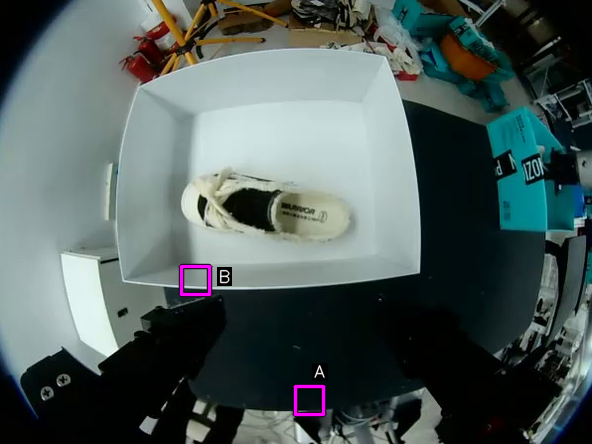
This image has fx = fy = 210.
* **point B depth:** 23.1 centimetres
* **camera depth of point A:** 33.8 centimetres
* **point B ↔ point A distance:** 37.3 centimetres
